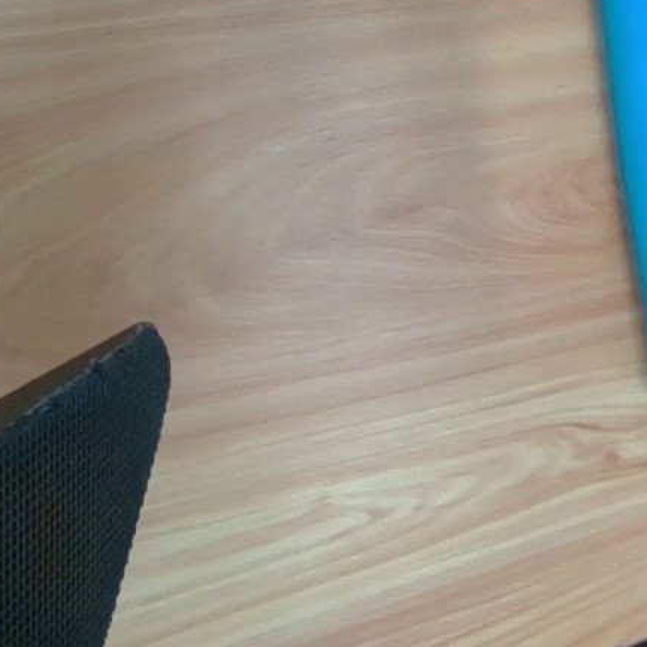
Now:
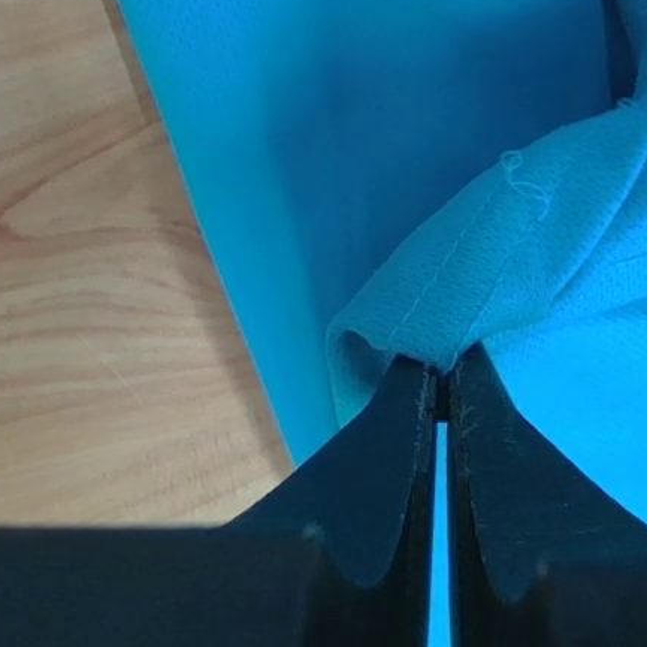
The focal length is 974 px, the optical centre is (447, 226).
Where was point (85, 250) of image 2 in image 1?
out of view
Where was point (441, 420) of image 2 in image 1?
on the gripper
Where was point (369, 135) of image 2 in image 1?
out of view
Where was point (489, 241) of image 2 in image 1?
out of view
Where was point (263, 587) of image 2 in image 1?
on the gripper
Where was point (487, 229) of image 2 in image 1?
out of view
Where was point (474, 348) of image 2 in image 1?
on the gripper
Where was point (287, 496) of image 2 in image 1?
on the gripper
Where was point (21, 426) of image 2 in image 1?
out of view
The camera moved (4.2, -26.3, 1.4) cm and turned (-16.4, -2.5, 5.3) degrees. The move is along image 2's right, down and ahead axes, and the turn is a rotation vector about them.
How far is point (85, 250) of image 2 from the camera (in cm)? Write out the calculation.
Same point in image 1: out of view, so can't triangulate
Depth by eye: about 18.1 cm
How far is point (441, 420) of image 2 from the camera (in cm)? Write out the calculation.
Same point in image 1: it moves with the camera, so can't triangulate
Depth by eye: about 11.1 cm
